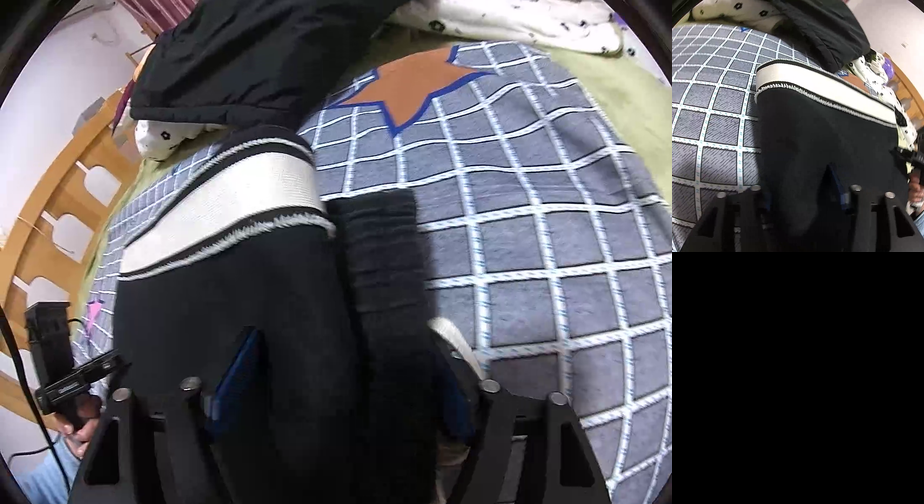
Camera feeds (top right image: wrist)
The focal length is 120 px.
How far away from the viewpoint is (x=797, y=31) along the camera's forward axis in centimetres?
25.6

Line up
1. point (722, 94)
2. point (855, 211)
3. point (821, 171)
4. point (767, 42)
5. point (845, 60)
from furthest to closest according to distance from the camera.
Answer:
point (845, 60) > point (767, 42) > point (722, 94) > point (821, 171) > point (855, 211)

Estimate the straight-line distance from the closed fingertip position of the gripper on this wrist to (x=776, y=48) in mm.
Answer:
266

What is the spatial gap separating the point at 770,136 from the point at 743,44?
0.228 metres

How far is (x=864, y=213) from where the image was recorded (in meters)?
0.045

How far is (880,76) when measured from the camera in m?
0.771

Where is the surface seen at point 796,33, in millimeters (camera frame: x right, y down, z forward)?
(-10, -264, 265)

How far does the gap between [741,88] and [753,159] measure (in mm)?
94

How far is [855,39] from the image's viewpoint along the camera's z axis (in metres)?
0.284

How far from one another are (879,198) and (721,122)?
0.152 m

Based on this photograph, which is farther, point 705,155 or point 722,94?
point 722,94

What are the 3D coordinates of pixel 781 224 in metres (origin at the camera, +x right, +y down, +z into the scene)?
(-0.014, 0.073, 0.066)

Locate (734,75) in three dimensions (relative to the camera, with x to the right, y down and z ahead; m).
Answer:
(-0.092, -0.074, 0.144)

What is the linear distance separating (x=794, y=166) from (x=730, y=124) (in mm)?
76

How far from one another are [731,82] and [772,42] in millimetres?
184

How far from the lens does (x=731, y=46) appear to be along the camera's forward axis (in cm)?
17.5

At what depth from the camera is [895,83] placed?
3.118 feet

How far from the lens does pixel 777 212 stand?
72mm

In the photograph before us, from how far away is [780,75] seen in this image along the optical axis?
0.354ft

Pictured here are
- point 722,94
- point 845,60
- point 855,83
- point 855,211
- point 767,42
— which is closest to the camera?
point 855,211

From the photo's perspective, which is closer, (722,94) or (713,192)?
(713,192)

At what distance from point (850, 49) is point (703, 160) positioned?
430mm

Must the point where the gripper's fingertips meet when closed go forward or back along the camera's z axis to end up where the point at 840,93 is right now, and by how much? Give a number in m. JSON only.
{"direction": "forward", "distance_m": 0.022}

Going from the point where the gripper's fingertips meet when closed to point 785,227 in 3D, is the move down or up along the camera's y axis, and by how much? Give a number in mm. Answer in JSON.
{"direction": "down", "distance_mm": 30}

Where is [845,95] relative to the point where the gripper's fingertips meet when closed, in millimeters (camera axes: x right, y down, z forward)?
(59, -88, 28)

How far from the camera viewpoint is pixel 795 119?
104 millimetres
